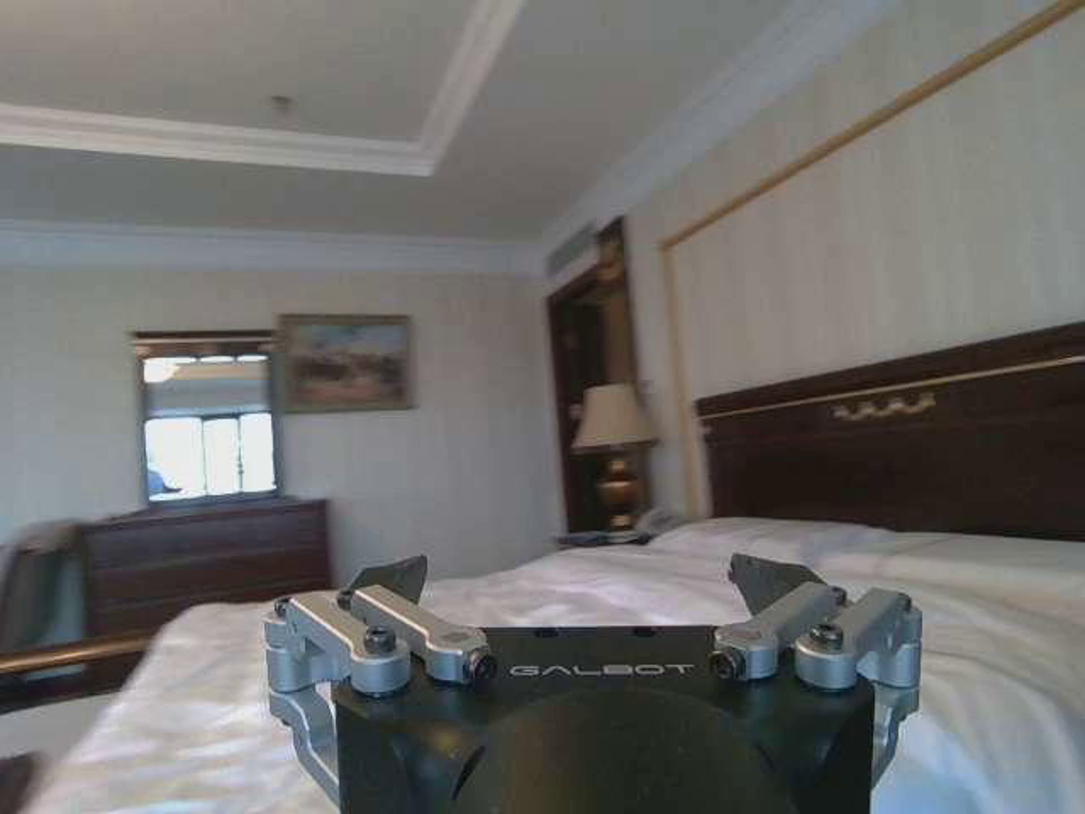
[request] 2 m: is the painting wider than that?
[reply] No.
